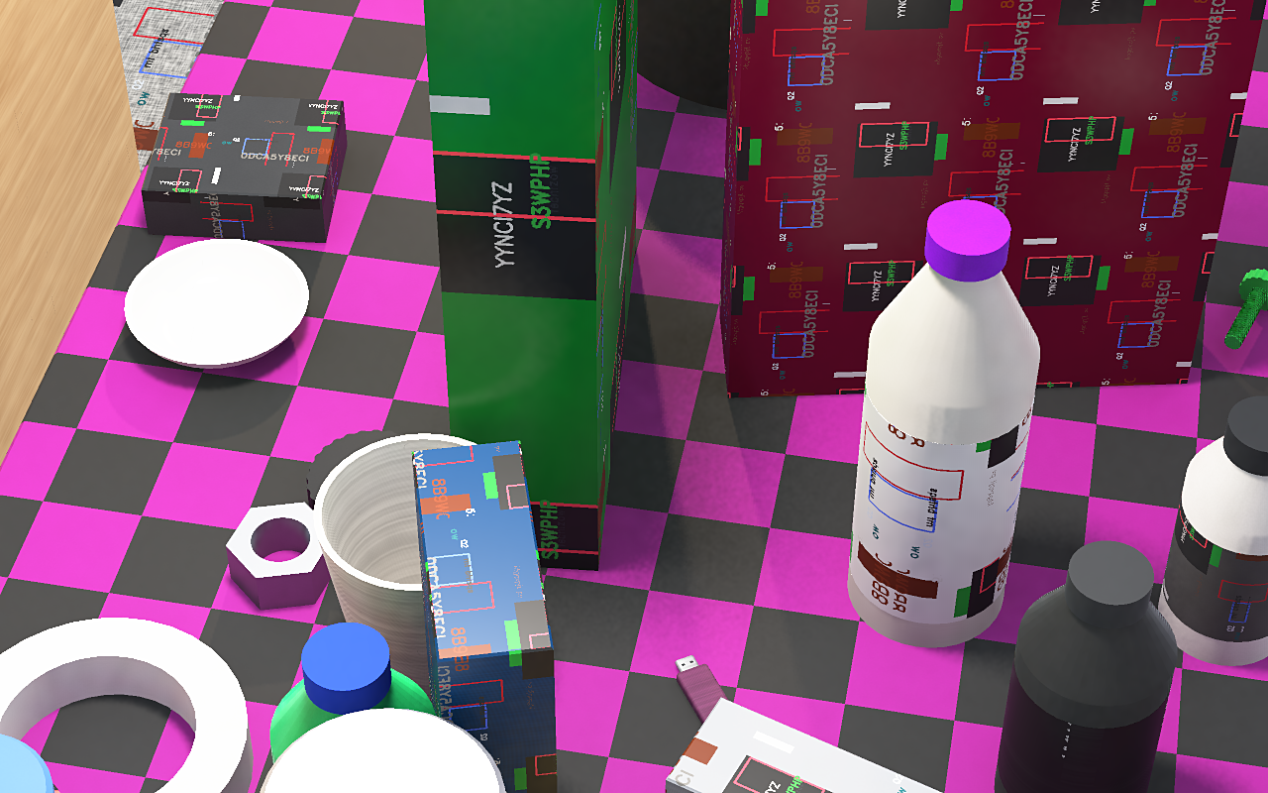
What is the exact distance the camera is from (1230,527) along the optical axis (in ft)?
3.46

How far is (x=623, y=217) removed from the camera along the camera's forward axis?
46.23 inches

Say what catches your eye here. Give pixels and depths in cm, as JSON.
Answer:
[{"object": "nut", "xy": [268, 539], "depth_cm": 114.3}, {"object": "box", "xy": [487, 608], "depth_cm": 90.3}]

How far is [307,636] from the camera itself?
1.12m

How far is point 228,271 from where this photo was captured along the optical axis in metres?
1.26

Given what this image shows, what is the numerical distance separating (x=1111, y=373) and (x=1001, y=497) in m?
0.17

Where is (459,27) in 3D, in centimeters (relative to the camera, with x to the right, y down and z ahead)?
(-6.0, -12.6, 94.7)

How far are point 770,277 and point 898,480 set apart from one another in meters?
0.14

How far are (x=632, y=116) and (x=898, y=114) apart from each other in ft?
0.46

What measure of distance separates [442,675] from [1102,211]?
396 millimetres

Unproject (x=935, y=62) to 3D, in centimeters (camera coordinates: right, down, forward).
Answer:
(11.8, -13.1, 108.5)

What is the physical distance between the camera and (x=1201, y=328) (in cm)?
124.6

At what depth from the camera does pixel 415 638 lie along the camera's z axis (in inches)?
41.37

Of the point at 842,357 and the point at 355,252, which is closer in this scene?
the point at 842,357

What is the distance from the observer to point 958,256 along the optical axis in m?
0.99

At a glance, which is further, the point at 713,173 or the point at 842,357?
the point at 713,173

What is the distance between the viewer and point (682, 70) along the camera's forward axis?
4.420 ft

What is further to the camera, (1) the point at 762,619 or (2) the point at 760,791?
(1) the point at 762,619
